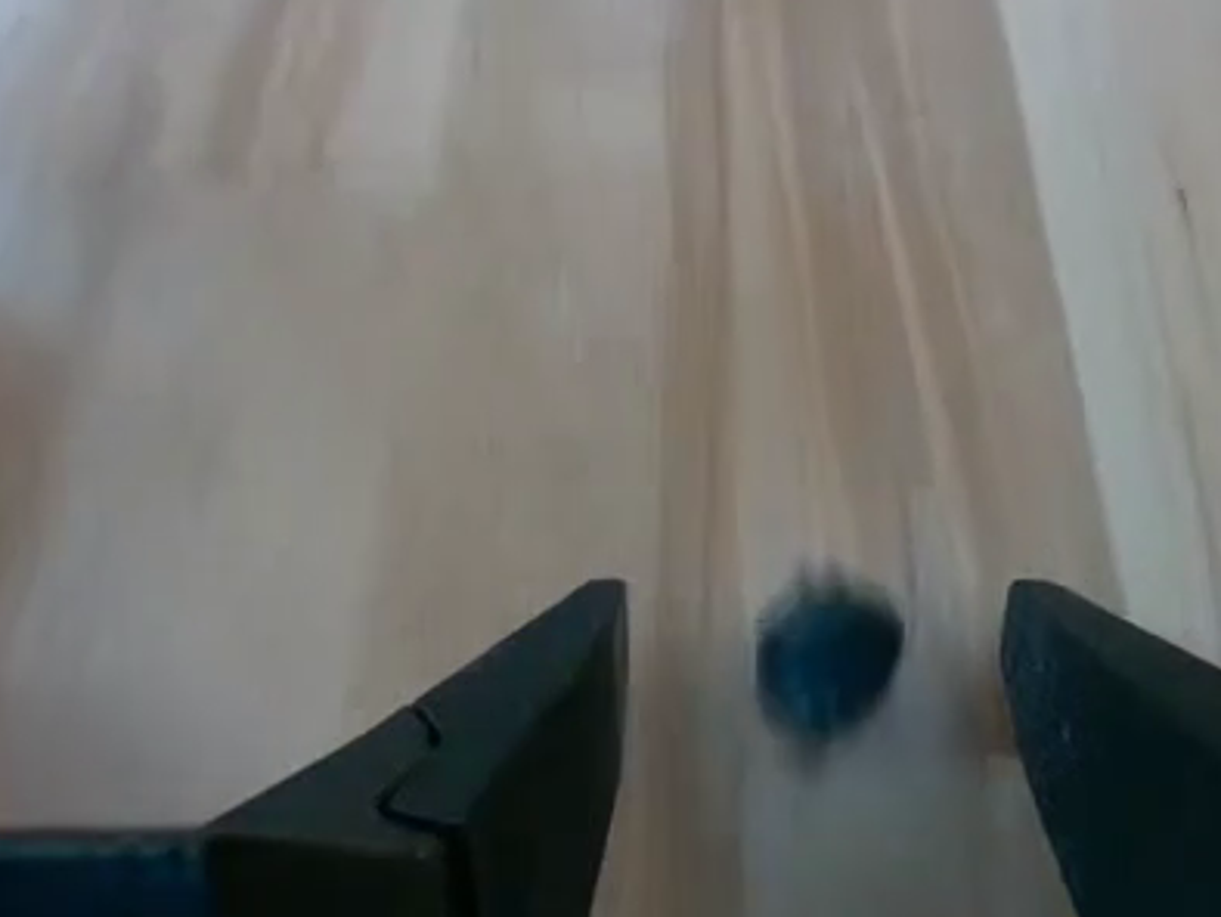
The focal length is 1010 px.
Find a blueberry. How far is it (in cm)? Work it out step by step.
Position in the image: (832, 630)
Edge pixels: (757, 661), (897, 661)
Span in pixels = 897 − 757 = 140 px
Real span ≈ 1.5 cm
Distance from the camera = focal length × real span / span in pixels = 1010 × 1.5 / 140 = 10.8 cm
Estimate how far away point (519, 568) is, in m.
0.118
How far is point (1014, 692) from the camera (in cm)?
10.3
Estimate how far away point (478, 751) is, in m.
0.067
